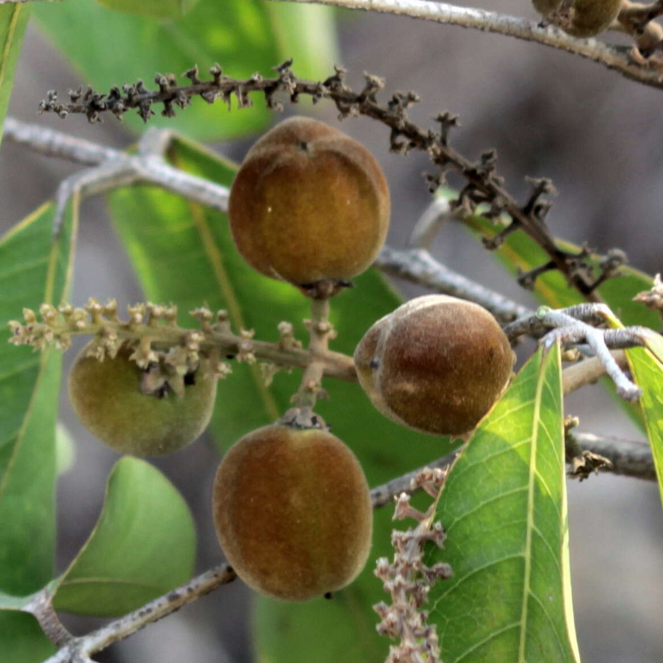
width of the fruit cluster in scene	54 millimetres.
the dried inflorescence located at (385, 113) longest visible dimension	71 millimetres.
the brown dried seed pod located at (294, 512) span across	21 millimetres.
